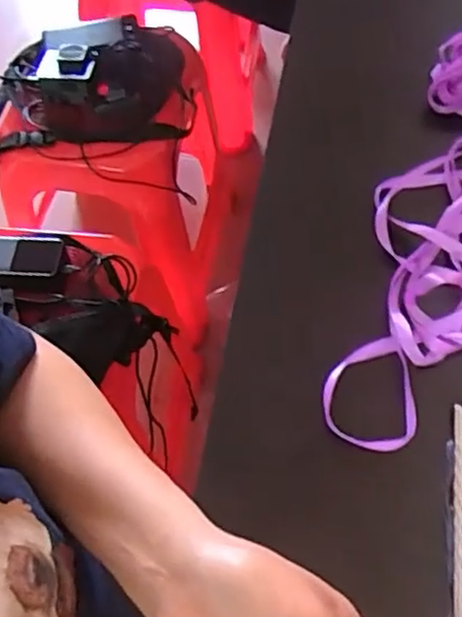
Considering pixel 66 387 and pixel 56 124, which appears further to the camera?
pixel 56 124

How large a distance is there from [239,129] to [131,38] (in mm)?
635

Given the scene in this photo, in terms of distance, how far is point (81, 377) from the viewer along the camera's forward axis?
0.44 meters

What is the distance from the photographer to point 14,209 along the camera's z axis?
1079 millimetres

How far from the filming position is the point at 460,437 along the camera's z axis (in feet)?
1.38

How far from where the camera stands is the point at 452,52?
58.3 cm

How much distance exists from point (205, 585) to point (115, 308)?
1.610 feet

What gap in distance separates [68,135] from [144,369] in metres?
0.41

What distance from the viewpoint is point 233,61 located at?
1.56m

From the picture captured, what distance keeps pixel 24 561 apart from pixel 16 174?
0.78 m

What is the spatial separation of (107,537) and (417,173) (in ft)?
1.14

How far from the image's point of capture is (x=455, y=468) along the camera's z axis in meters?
0.41

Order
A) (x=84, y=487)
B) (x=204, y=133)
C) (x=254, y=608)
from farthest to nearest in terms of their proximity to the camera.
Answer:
(x=204, y=133)
(x=84, y=487)
(x=254, y=608)

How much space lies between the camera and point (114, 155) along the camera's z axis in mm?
930

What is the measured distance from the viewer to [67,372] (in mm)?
438

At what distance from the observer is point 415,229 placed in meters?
0.49

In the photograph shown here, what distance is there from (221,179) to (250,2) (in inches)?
15.47

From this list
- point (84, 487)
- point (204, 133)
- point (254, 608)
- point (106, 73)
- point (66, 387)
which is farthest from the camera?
point (204, 133)

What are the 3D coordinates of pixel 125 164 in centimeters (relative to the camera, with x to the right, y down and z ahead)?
(-15.1, -20.6, 92.2)

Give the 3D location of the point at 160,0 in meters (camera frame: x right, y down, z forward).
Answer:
(-0.180, -0.783, 1.615)

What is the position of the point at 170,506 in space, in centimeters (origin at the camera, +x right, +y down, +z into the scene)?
(-3.2, 10.4, 35.4)

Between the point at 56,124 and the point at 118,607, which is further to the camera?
the point at 56,124

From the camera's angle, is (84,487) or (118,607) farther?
(118,607)
